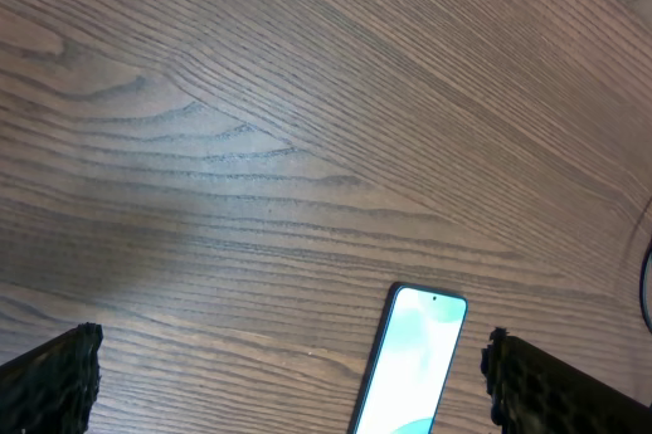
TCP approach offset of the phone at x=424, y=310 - 17 centimeters
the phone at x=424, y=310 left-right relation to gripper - Right
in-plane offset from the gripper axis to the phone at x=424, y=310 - Right 10 centimeters, then down 13 centimeters
